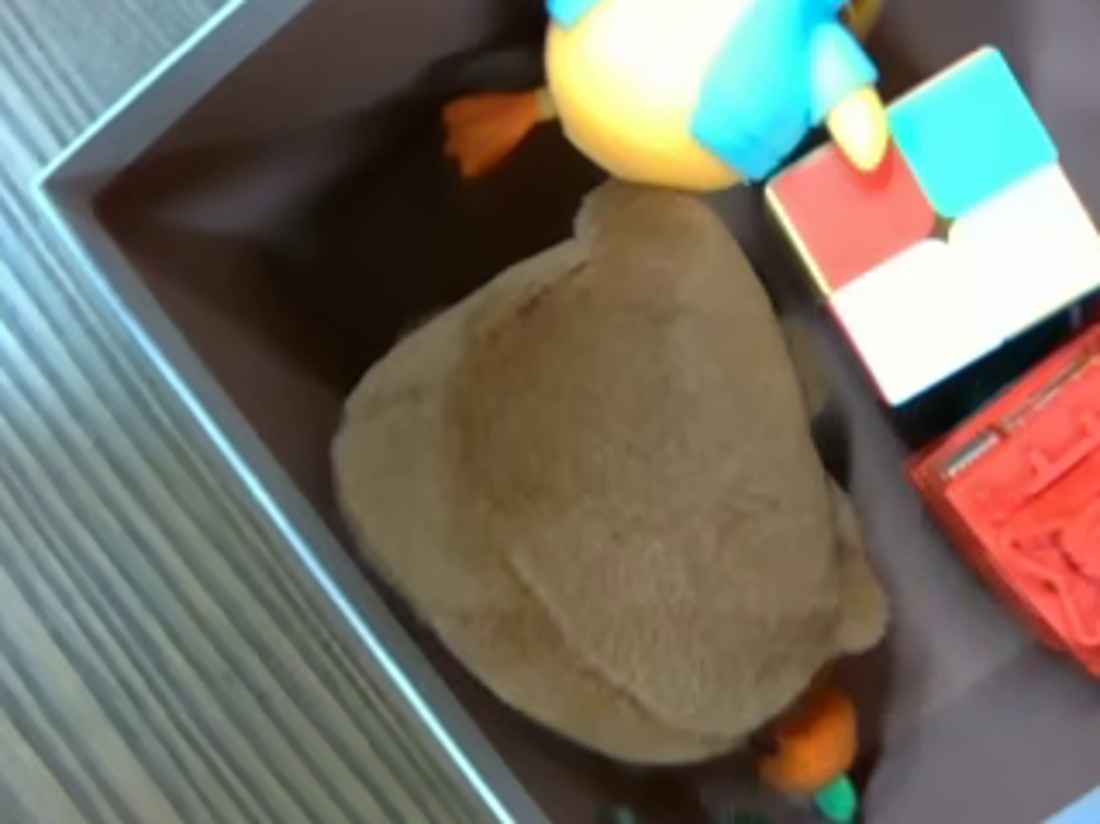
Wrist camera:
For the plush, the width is 0.080 m.
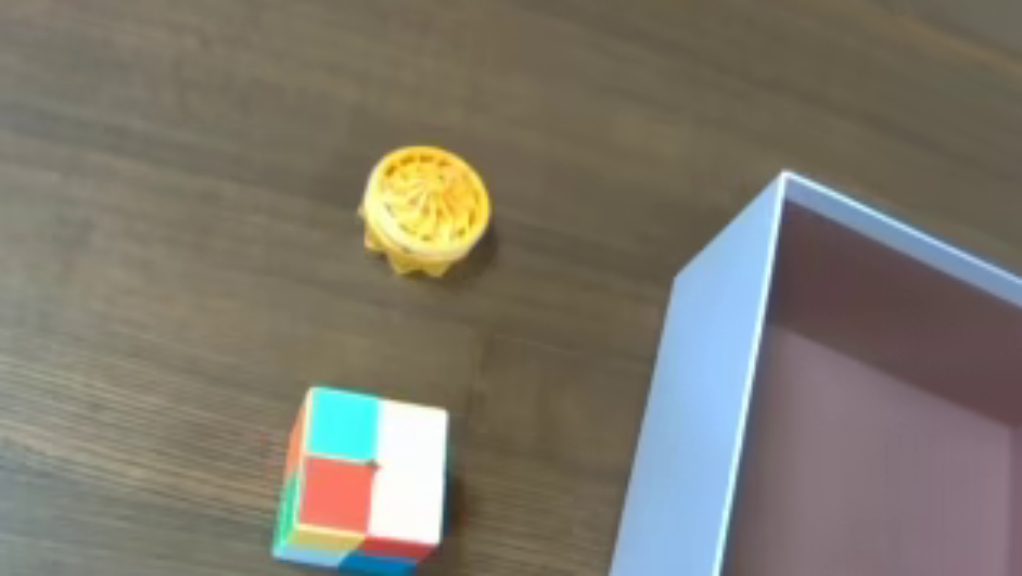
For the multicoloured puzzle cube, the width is 0.053 m.
